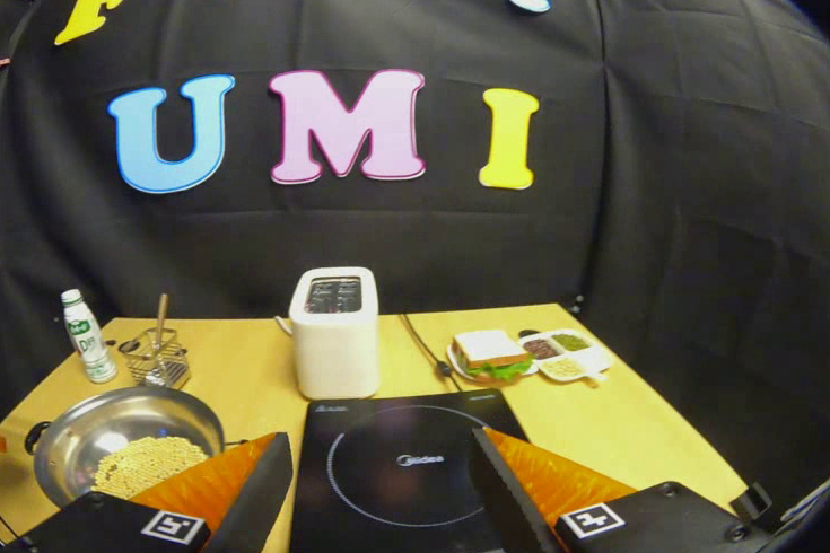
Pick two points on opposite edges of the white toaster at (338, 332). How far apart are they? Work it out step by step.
Real size: about 12.1 cm
Opposite edges: (291, 335), (378, 330)
Size in the image = sqrt((378 - 291)^2 + (335 - 330)^2) = 87 px
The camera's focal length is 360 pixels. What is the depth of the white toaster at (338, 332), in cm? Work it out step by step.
Depth = focal length * real size / size in the image = 360 * 12.1 / 87 = 50.1 cm
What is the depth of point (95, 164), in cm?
66.6
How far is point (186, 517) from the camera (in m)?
0.066
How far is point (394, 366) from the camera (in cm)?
62.8
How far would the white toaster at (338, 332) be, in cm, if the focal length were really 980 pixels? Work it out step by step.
Depth = focal length * real size / size in the image = 980 * 12.1 / 87 = 136.3 cm
